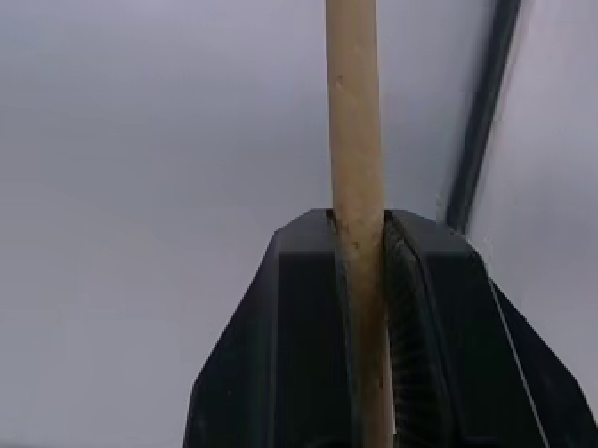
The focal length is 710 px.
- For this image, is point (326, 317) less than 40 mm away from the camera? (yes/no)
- no
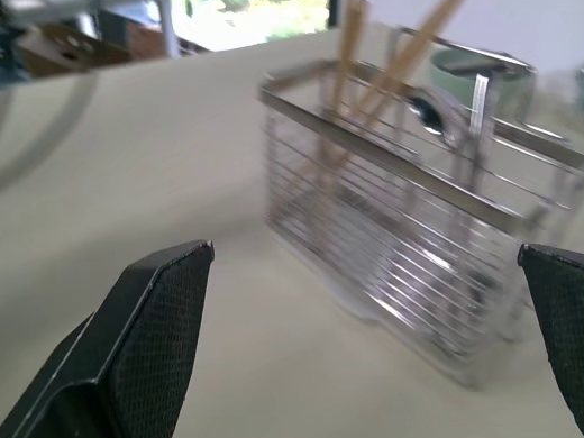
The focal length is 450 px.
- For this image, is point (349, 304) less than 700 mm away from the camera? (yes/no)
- yes
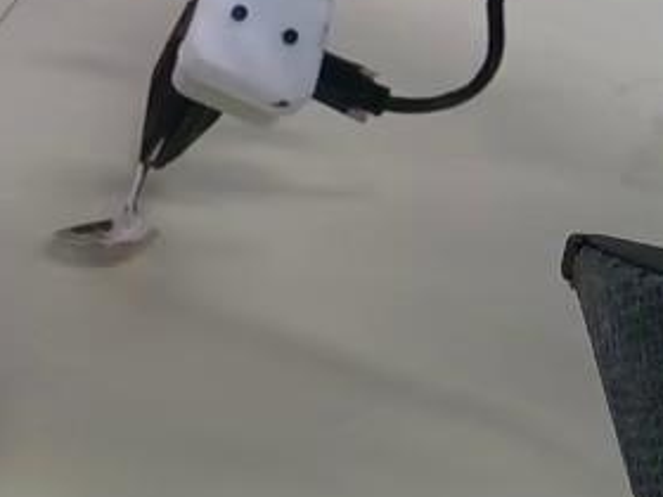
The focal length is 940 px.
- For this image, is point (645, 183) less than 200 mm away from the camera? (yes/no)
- no
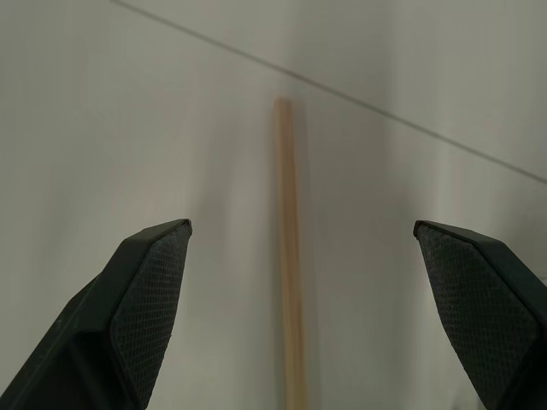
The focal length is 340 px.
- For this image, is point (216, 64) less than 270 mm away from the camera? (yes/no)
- yes
